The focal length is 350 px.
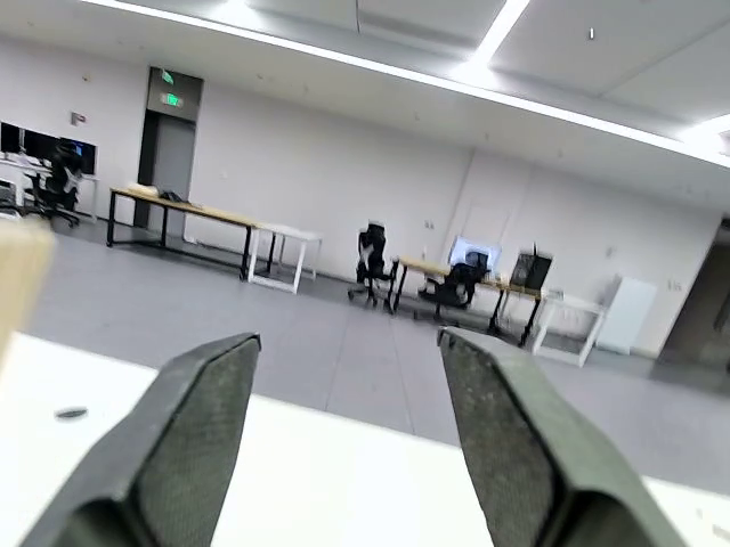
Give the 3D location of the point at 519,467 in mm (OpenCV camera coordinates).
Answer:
(27, 30, 61)

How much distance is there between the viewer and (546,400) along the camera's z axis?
62 millimetres

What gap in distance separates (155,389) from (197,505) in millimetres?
24

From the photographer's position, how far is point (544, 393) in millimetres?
63

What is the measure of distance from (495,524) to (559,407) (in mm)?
28

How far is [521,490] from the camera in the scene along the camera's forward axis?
6.1cm

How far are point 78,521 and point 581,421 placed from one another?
0.255 ft

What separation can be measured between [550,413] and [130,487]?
67 millimetres

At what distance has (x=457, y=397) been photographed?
0.288 ft

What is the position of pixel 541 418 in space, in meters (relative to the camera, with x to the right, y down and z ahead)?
(0.030, 0.021, 0.059)

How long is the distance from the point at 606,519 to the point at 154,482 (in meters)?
0.068

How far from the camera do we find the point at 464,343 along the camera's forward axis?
83 millimetres

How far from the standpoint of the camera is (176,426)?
0.060 meters

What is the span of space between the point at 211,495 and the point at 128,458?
25 millimetres

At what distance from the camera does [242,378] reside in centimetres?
8.9

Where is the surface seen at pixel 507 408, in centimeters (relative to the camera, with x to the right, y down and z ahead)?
(2.7, 2.1, 6.4)

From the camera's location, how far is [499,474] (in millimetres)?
67

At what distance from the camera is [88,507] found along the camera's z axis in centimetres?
4.7
